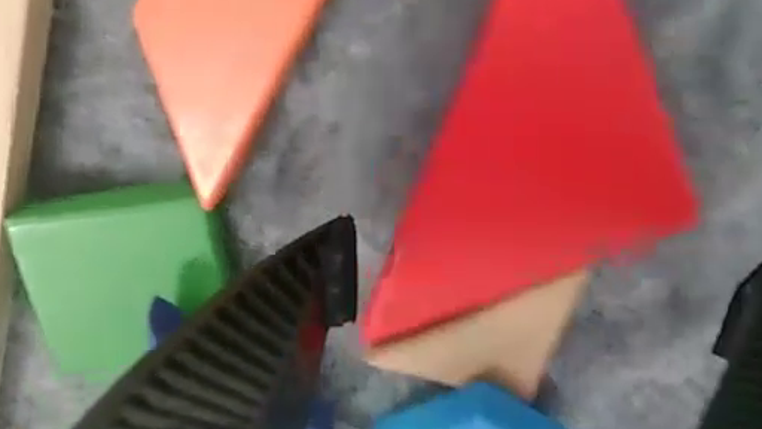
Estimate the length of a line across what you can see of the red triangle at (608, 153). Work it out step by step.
Physical size ≈ 4.5 cm
Opposite edges: (455, 93), (692, 187)
Size in the image = sqrt((692 - 455)^2 + (187 - 93)^2) = 255 px
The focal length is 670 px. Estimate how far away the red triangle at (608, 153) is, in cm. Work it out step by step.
Distance from the camera = focal length * physical size / size in the image = 670 * 4.5 / 255 = 11.8 cm
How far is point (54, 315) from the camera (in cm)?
12.7
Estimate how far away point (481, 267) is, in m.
0.125
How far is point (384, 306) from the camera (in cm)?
13.0
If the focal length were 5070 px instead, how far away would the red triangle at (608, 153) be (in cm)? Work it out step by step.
Distance from the camera = focal length * physical size / size in the image = 5070 * 4.5 / 255 = 89.5 cm
